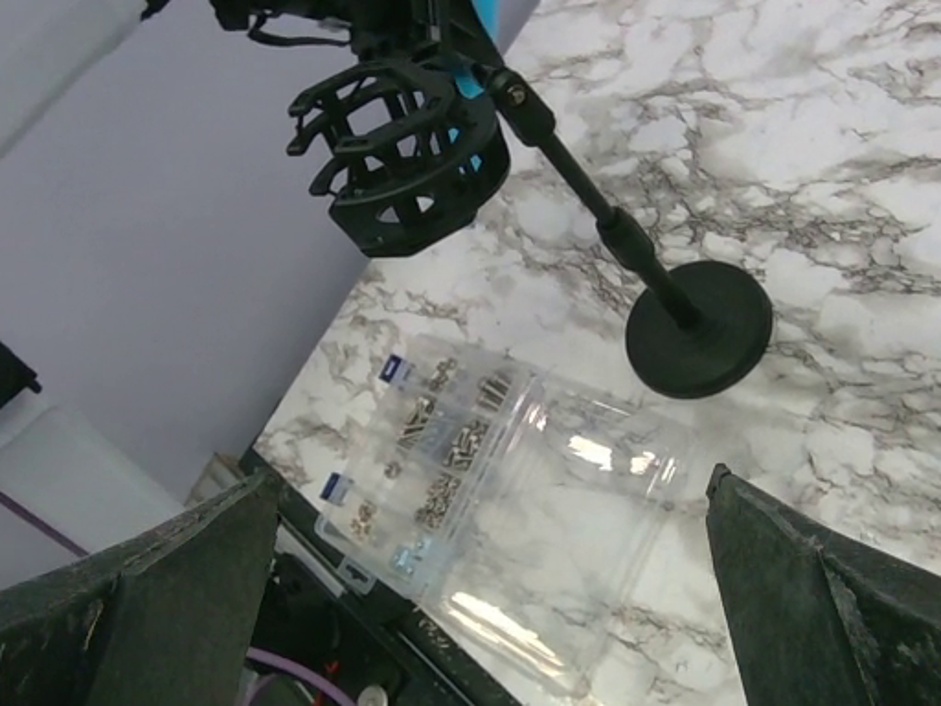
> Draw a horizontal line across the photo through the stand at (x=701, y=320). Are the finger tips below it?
Yes.
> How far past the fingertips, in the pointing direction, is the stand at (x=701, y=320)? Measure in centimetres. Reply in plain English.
In the pointing direction, the distance still to close between the jaws and the stand at (x=701, y=320) is 29.7 cm.
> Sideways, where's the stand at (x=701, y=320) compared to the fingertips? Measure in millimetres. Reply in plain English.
The lateral shift required before the jaws line up with the stand at (x=701, y=320) is 140 mm to the right.
